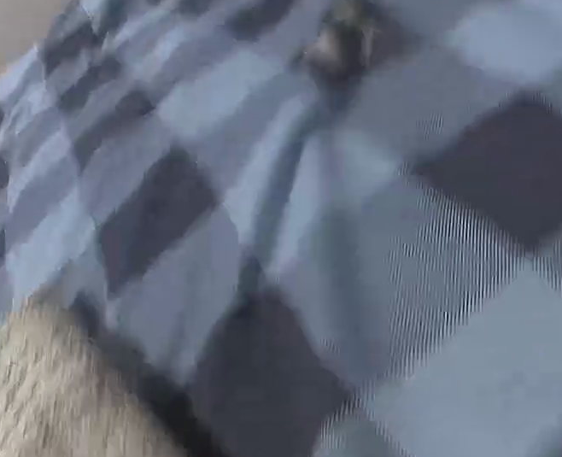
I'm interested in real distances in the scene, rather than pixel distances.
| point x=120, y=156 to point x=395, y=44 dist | 7.5 in |
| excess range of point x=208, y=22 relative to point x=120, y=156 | 3.4 in |
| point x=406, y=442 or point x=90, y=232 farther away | point x=90, y=232 |
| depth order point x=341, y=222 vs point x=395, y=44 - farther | point x=395, y=44 |
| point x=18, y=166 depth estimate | 18.1 in |
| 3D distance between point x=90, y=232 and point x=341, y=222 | 6.9 in |
